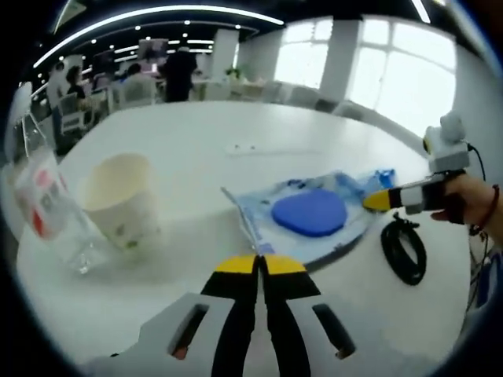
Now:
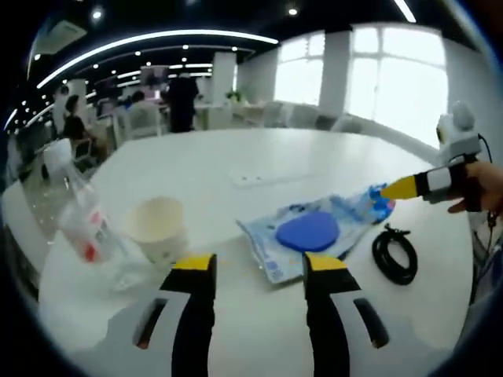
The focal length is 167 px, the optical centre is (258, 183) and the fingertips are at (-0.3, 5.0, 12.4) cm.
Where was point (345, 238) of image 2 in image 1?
[354, 223]
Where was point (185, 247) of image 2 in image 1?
[150, 218]
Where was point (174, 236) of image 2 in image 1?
[125, 203]
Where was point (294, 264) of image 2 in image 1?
[294, 248]
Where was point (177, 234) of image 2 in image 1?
[128, 200]
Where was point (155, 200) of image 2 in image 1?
[116, 157]
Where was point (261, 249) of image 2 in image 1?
[252, 227]
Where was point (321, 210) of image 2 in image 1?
[325, 189]
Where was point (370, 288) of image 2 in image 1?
[378, 284]
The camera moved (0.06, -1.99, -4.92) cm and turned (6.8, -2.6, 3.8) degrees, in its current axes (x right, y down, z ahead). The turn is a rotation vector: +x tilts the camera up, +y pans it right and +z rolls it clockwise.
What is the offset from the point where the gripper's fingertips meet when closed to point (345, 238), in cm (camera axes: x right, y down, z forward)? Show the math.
Match in image 1: (354, 223)
Lens distortion: large, but it has little effect on this depth
Corrected for the turn = (354, 223) rotated by (-6.8, 2.6, -3.8) degrees = (371, 239)
Parallax in x = 371 - 345 = 26 px
Pixels from centre = 371 - 258 = 113 px
Depth = (focal length · move right - pixels from centre · move ahead) / parallax = (167 · 0.06 - 113 · (-4.92)) / 26 = (10.02 - (-555.96)) / 26 = 565.98 / 26 = 21.8 cm
Right of the camera ≈ 13.0 cm
Down from the camera ≈ 8.2 cm
From the fingertips = (right, down, depth) - fingertips = (13.0, 8.2, 21.8) - (-0.3, 5.0, 12.4) = (13.3, 3.2, 9.4) cm
Between the fingers? no
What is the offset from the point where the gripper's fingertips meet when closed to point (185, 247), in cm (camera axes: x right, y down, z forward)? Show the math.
Match in image 1: (150, 218)
Lens distortion: too large to triangulate
Depth ≈ 15.6 cm
Right of the camera ≈ -7.7 cm
Down from the camera ≈ 6.7 cm
From the fingertips = (right, down, depth) - fingertips = (-7.7, 6.7, 15.6) - (-0.3, 5.0, 12.4) = (-7.4, 1.7, 3.2) cm
Between the fingers? no
